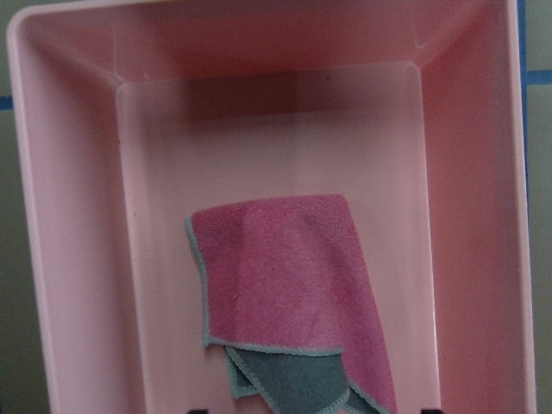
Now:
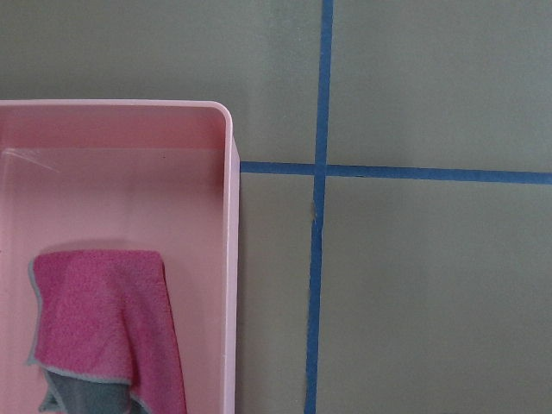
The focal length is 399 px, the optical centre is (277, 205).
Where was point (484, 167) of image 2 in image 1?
out of view
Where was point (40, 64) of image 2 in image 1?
out of view
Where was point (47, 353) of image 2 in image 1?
[238, 328]
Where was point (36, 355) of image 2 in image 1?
[214, 333]
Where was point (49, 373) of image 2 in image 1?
[240, 352]
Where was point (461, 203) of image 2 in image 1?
out of view
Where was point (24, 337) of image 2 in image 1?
[180, 316]
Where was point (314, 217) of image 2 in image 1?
hidden
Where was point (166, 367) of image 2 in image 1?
[370, 329]
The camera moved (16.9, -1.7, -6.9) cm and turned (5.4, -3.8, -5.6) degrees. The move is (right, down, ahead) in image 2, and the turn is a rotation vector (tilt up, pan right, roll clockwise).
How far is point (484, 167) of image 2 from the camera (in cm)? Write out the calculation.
Same point in image 1: out of view, so can't triangulate
Estimated depth ≈ 35.5 cm
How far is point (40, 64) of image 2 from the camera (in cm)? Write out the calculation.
Same point in image 1: out of view, so can't triangulate
Estimated depth ≈ 37.7 cm
